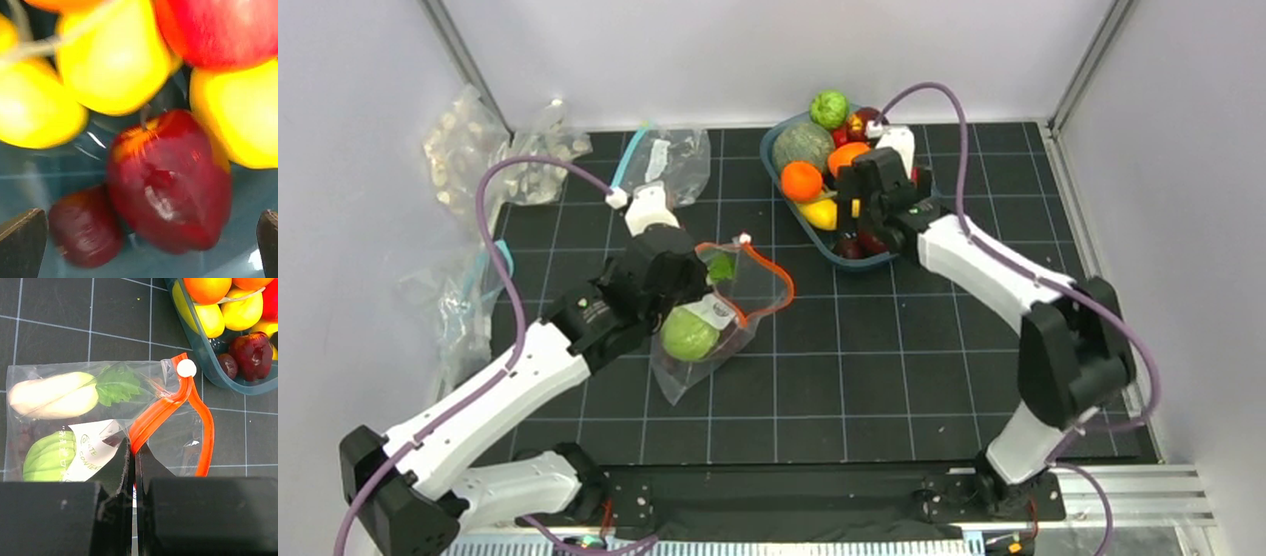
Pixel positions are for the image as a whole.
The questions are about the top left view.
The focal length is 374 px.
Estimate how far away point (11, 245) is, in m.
0.113
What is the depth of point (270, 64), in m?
0.223
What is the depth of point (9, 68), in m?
0.221
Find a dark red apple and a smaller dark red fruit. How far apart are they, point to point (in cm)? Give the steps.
Dark red apple: pixel (169, 180), depth ≈ 20.9 cm
Smaller dark red fruit: pixel (84, 228), depth ≈ 22.5 cm
Difference across the image ≈ 5.9 cm
Depth difference = 22.5 - 20.9 = 1.6 cm
Total distance = √(difference across the image² + depth difference²) = √(5.9² + 1.6²) = 6.1 cm
